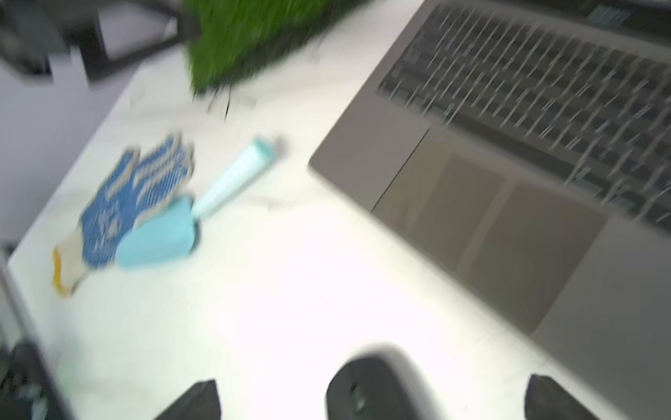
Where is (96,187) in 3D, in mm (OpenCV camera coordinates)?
(-320, -28, 484)

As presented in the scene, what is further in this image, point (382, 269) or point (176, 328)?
point (176, 328)

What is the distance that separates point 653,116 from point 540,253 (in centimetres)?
11.0

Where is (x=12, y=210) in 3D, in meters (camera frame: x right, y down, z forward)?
(-0.495, 0.001, 0.567)

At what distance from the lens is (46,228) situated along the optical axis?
506 mm

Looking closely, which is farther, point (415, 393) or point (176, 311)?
point (176, 311)

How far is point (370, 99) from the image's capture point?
312 mm

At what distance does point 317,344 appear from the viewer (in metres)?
0.260

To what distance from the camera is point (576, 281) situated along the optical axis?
0.189m

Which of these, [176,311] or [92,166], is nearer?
[176,311]

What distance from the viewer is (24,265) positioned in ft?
1.634

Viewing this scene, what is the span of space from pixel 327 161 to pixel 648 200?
239 millimetres

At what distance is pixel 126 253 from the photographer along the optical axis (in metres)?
0.369

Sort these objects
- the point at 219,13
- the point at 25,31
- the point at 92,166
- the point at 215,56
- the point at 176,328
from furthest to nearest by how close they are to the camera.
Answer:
the point at 92,166
the point at 219,13
the point at 215,56
the point at 176,328
the point at 25,31

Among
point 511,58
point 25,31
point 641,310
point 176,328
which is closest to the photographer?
point 25,31

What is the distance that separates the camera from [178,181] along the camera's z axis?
1.323 ft

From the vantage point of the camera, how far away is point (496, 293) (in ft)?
0.683

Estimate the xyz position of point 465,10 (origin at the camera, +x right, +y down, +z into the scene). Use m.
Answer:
(0.119, -0.168, 0.286)

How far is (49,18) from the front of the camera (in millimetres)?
128

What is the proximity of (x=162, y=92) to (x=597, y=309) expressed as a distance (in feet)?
1.791

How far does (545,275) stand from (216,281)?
28.1 cm

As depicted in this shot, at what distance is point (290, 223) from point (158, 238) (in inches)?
6.00

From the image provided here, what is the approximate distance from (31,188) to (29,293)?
7.30 inches
